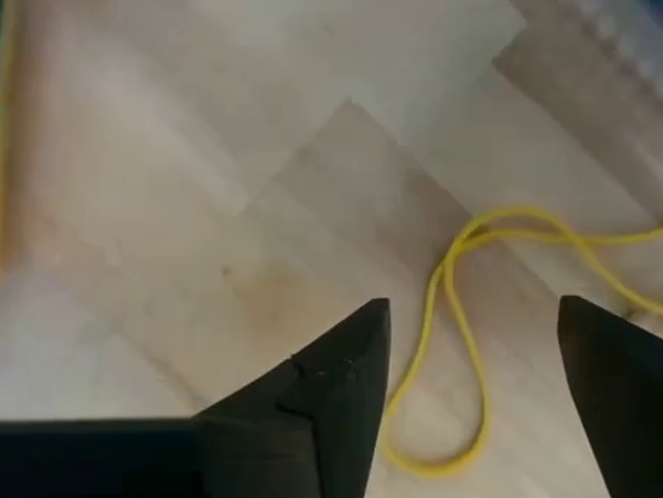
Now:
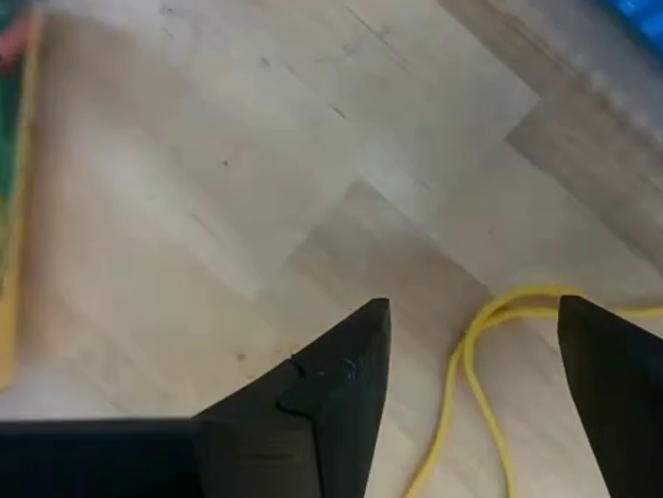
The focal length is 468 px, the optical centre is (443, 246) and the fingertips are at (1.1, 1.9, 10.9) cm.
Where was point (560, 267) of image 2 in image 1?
[538, 190]
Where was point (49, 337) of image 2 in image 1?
[33, 246]
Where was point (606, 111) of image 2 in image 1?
[592, 39]
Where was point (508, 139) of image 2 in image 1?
[495, 64]
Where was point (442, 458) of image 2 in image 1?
[420, 375]
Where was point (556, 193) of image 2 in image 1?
[540, 118]
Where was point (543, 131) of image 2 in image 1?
[530, 57]
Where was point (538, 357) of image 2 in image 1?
[515, 276]
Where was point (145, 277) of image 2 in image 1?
[131, 190]
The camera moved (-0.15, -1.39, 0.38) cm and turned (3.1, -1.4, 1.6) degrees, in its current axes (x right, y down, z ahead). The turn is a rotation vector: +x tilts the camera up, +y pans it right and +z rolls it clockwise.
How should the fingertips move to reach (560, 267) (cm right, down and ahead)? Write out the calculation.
In image 1: (538, 190)
Lens distortion: small
With the camera's turn undone = (538, 190) rotated by (-3.1, 1.4, -1.6) degrees = (548, 213)
Shift in y = 213 - 267 = -54 px
Pixels from centre = 213 - 246 = -33 px
Depth = (focal length * move down - pixels from centre * move ahead) / shift = (468 * (-1.39) - (-33) * 0.38) / (-54) = (-650.52 - (-12.54)) / (-54) = -637.98 / (-54) = 11.8 cm
Right of the camera = (x - centre x) * depth / focal length = (560 - 443) * 11.8 / 468 = 3.0 cm
Down from the camera = (y - centre y) * depth / focal length = (267 - 246) * 11.8 / 468 = 0.5 cm
From the fingertips = (right, down, depth) - fingertips = (3.0, 0.5, 11.8) - (1.1, 1.9, 10.9) = (1.9, -1.4, 0.9) cm
Would closing now pinch that exact spot? maybe
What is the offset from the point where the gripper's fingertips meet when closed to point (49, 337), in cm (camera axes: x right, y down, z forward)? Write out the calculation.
In image 1: (33, 246)
Lens distortion: small
With the camera's turn undone = (33, 246) rotated by (-3.1, 1.4, -1.6) degrees = (52, 282)
Shift in y = 282 - 337 = -55 px
Pixels from centre = 282 - 246 = 36 px
Depth = (focal length * move down - pixels from centre * move ahead) / shift = (468 * (-1.39) - 36 * 0.38) / (-55) = (-650.52 - 13.68) / (-55) = -664.2 / (-55) = 12.1 cm
Right of the camera = (x - centre x) * depth / focal length = (49 - 443) * 12.1 / 468 = -10.2 cm
Down from the camera = (y - centre y) * depth / focal length = (337 - 246) * 12.1 / 468 = 2.4 cm
From the fingertips = (right, down, depth) - fingertips = (-10.2, 2.4, 12.1) - (1.1, 1.9, 10.9) = (-11.3, 0.5, 1.2) cm
Would closing now pinch that exact spot? no
